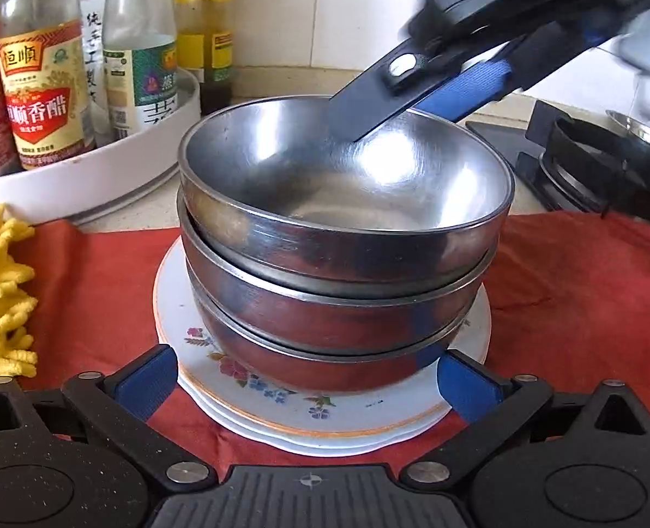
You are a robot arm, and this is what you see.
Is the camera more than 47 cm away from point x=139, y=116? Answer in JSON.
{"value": false}
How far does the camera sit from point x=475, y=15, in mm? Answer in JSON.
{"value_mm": 85}
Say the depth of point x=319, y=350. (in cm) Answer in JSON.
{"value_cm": 11.4}
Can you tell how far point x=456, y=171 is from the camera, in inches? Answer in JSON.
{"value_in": 5.9}
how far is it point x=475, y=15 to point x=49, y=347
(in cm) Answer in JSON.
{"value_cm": 23.9}
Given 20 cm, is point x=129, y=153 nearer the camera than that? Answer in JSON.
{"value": false}
